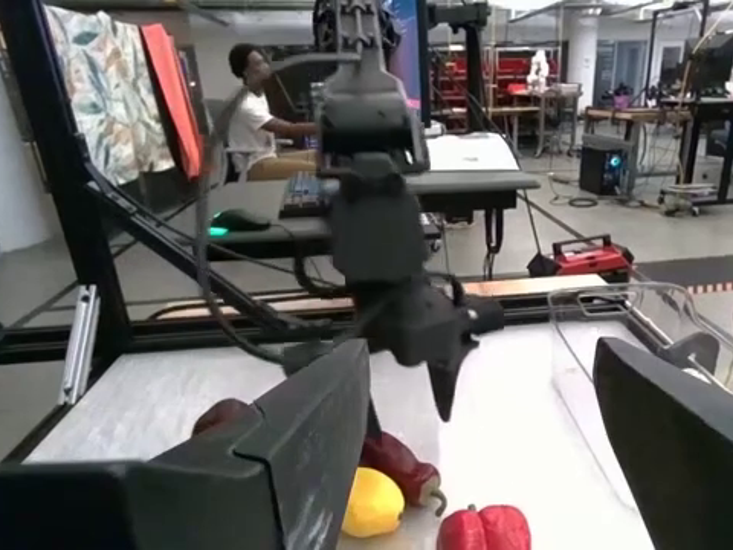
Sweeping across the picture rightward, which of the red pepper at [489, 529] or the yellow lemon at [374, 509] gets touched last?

the red pepper

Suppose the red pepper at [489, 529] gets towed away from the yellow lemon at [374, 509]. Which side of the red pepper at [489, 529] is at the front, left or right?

right

